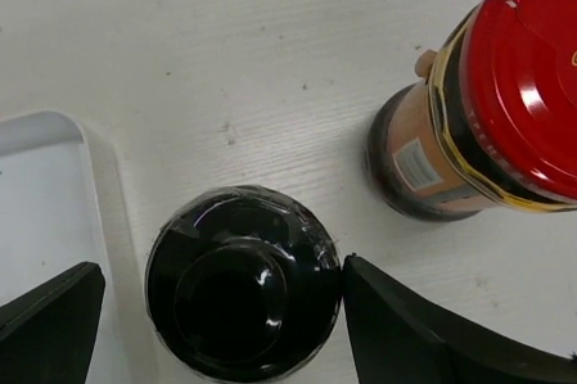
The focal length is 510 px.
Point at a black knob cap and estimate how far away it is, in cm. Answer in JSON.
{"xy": [244, 266], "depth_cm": 12.8}
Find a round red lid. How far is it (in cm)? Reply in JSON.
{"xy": [553, 61], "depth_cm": 11.8}
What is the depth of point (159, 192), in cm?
25.6
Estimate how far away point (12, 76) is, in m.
0.263
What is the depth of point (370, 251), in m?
0.251
